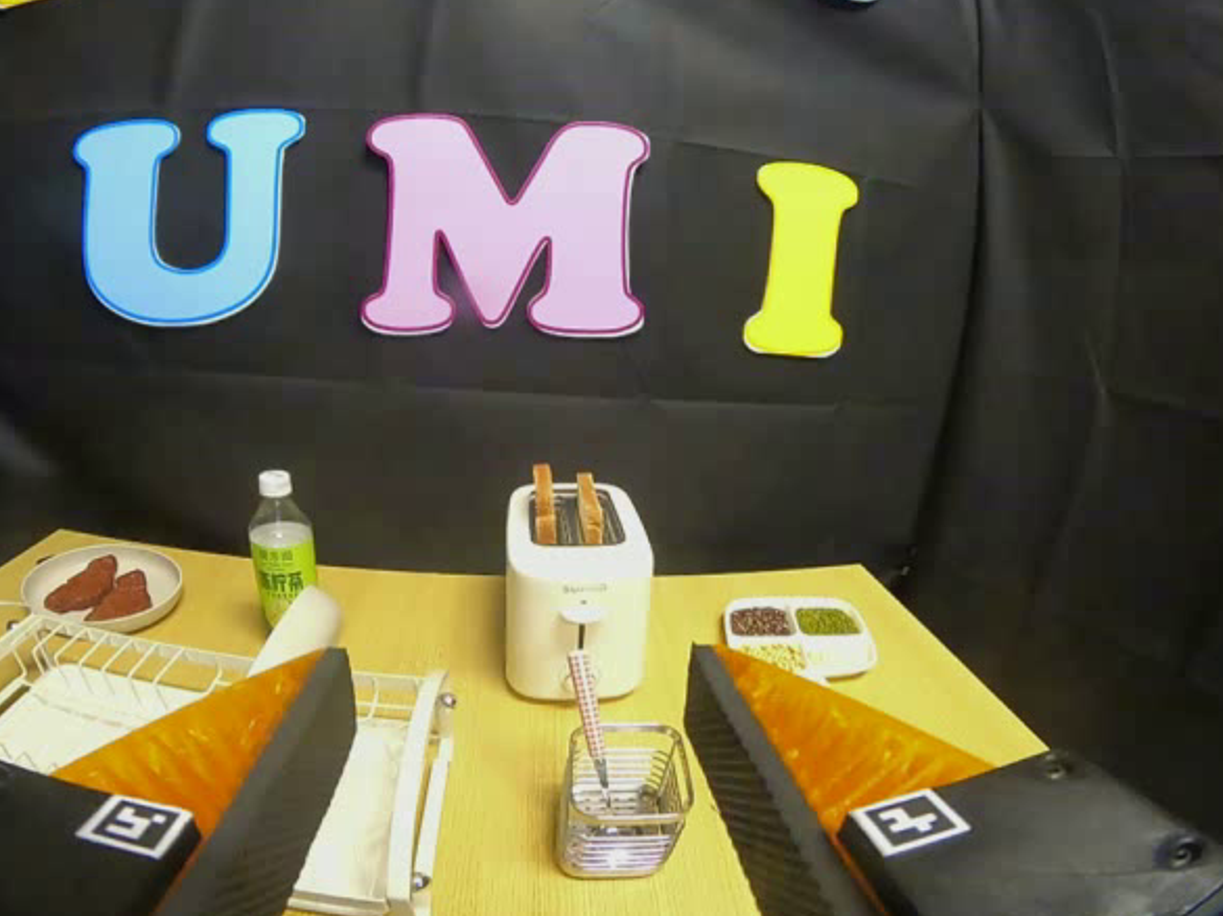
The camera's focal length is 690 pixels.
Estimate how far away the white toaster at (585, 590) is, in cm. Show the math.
Real size ~ 11.4 cm
Edge pixels: (506, 590), (649, 590)
Size in pixels = 649 - 506 = 143 px
Depth = focal length * real size / size in pixels = 690 * 11.4 / 143 = 55.0 cm
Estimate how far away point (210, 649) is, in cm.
58.6
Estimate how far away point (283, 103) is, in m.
0.75
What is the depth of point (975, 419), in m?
0.93
